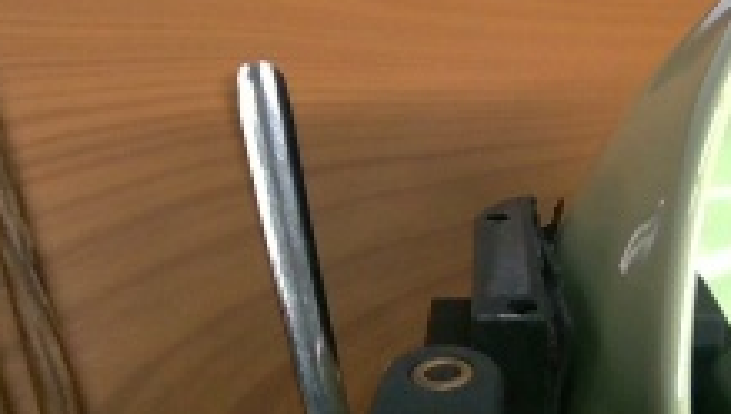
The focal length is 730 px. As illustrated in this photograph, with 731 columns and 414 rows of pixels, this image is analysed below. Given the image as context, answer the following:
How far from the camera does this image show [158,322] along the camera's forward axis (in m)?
0.131

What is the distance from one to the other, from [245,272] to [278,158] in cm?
2.5

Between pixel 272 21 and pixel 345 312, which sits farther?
pixel 272 21

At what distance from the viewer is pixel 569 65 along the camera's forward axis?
19.1 centimetres

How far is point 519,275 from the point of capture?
3.35 inches

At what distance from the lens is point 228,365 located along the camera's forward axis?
0.131 metres

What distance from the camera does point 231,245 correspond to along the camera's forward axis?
141mm

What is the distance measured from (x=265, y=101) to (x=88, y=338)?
2.26 inches

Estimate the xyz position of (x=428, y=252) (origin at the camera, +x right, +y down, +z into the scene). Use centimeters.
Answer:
(1.4, 1.0, 15.3)

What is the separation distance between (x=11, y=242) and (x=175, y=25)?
55mm

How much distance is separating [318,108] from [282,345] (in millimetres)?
52

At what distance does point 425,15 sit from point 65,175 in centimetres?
9.0

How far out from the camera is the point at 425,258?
152 mm

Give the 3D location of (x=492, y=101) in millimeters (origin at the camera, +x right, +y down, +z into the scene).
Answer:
(31, -26, 176)

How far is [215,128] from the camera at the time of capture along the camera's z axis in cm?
15.1

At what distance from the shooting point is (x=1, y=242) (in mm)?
130

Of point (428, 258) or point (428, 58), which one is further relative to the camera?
point (428, 58)

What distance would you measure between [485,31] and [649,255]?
12.7cm

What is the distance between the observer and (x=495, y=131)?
0.172 m

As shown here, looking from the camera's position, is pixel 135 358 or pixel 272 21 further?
pixel 272 21

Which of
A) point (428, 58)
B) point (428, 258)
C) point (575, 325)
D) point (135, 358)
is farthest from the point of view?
point (428, 58)

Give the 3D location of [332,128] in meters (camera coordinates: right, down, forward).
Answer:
(-0.006, -0.017, 0.159)

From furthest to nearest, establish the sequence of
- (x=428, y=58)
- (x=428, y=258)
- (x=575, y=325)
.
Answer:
(x=428, y=58), (x=428, y=258), (x=575, y=325)
